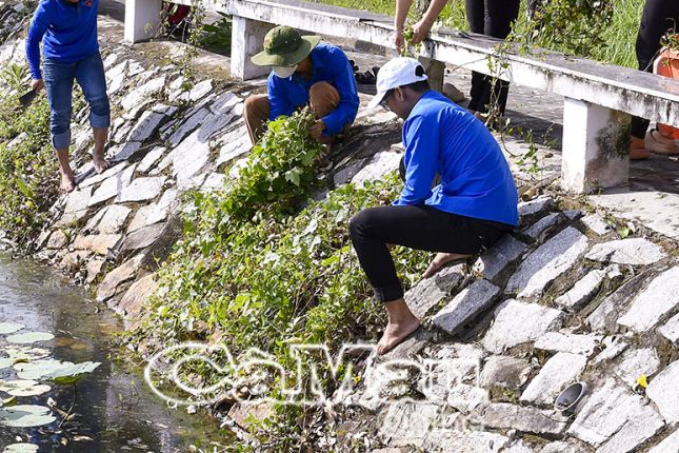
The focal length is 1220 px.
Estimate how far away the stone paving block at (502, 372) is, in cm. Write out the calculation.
Opposite edges: (480, 371), (530, 372)
Actual size: about 18.7 cm
Apparent size = sqrt((530 - 480)^2 + (372 - 371)^2) = 50 px
Distance from the camera = focal length * actual size / apparent size = 1220 * 18.7 / 50 = 456.3 cm
